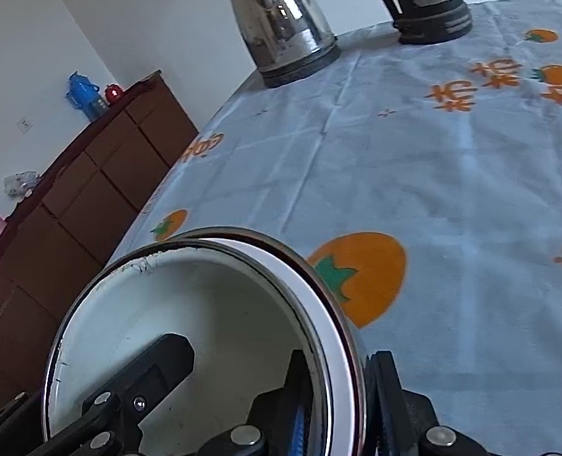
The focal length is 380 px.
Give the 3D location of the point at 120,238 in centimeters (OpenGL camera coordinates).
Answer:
(-94.5, -4.6, -210.2)

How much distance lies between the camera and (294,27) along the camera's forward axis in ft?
2.011

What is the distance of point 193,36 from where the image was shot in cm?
211.6

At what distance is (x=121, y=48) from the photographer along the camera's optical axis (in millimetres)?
2329

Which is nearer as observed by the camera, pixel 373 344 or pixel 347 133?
pixel 373 344

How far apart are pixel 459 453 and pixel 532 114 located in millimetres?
353

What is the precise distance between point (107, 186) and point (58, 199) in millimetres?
335

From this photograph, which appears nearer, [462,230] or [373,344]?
[373,344]

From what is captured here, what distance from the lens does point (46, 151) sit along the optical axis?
2132 millimetres

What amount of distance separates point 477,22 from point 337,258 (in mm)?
539

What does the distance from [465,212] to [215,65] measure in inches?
90.71

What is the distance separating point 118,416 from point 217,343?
53 mm

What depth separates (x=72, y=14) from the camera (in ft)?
7.161

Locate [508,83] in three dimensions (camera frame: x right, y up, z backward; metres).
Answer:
(0.248, 0.171, -0.353)

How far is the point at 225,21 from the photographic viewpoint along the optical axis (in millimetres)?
1983

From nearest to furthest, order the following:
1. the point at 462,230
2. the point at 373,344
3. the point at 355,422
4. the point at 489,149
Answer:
the point at 355,422 → the point at 373,344 → the point at 462,230 → the point at 489,149

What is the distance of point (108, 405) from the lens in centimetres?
9.8

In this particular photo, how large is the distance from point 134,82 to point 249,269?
286.8 cm

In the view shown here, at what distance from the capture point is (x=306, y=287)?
10.4 cm

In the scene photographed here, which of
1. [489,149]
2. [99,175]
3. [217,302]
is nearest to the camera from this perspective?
[217,302]

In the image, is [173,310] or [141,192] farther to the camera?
[141,192]

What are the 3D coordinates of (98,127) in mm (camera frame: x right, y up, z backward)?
(-1115, 619, -2065)

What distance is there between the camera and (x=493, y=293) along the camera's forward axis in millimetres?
203
